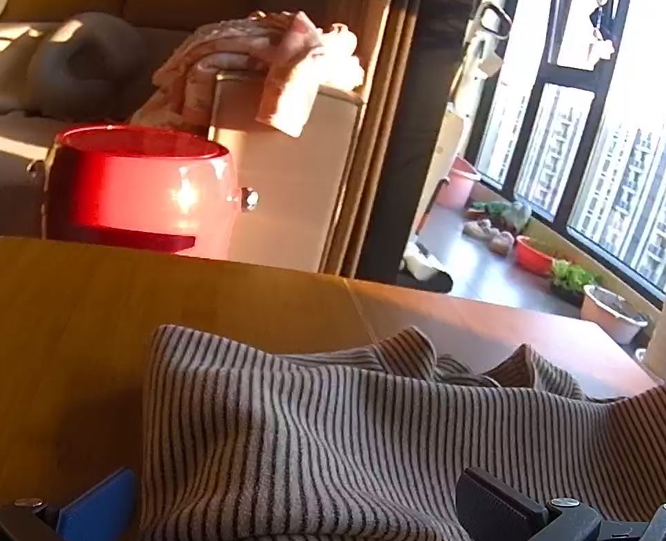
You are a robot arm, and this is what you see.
Need the farther of the grey neck pillow at (85, 57) and the wooden desk at (16, 333) from the camera.
Answer: The grey neck pillow is more distant.
What's the depth to the red bucket at (141, 188)?
Answer: About 52.7 centimeters from the camera.
In this picture, how far from the camera is the striped garment at (348, 430)?
Answer: Its depth is about 17.1 centimeters.
The spot at pixel (116, 382) and the spot at pixel (189, 115): which is further from the camera?
Answer: Farther: the spot at pixel (189, 115)
